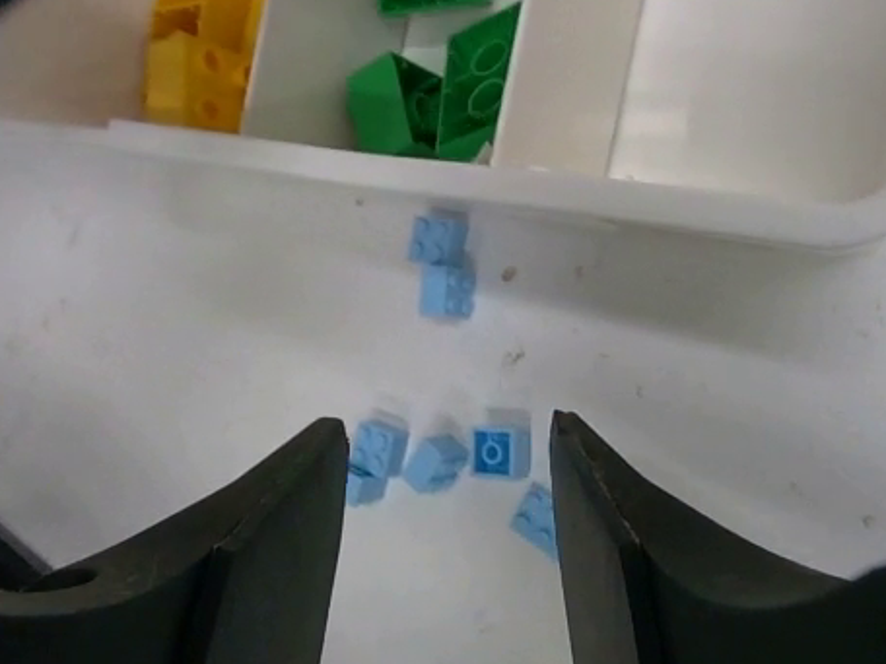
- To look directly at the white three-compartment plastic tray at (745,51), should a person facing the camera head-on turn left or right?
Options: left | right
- left
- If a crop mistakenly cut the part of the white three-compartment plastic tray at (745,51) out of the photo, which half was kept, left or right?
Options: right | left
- left
